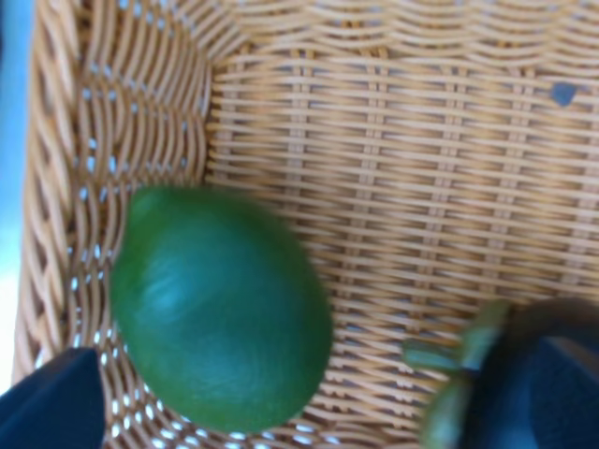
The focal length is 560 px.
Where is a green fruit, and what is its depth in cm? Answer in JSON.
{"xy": [221, 311], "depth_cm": 14.2}
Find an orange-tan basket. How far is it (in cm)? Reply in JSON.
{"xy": [398, 126], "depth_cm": 19.3}
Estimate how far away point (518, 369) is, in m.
0.140
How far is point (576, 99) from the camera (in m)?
0.186
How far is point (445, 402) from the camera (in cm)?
15.2
